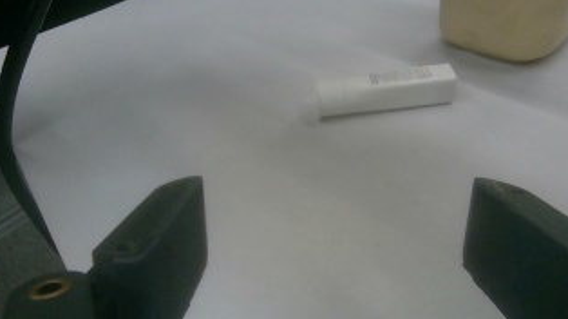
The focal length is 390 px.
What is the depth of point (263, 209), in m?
0.217
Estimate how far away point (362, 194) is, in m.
0.214
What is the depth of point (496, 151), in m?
0.222
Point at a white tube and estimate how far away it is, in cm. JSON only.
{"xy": [388, 89], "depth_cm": 24.5}
